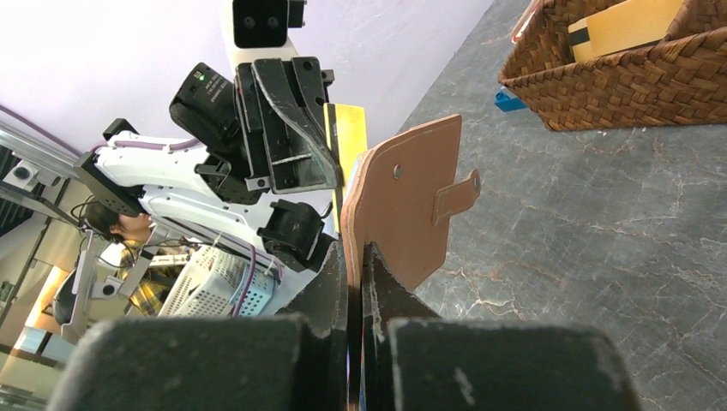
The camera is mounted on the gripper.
<question>Is the point at x=560, y=232 located more distant from the camera compared to the point at x=128, y=68?</question>
<answer>no</answer>
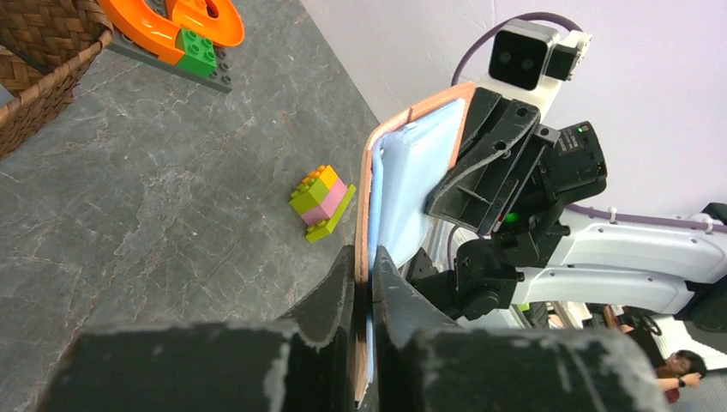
<question>Is the point at x=429, y=195 located more distant from the camera compared to the point at x=687, y=95?</question>
<answer>no</answer>
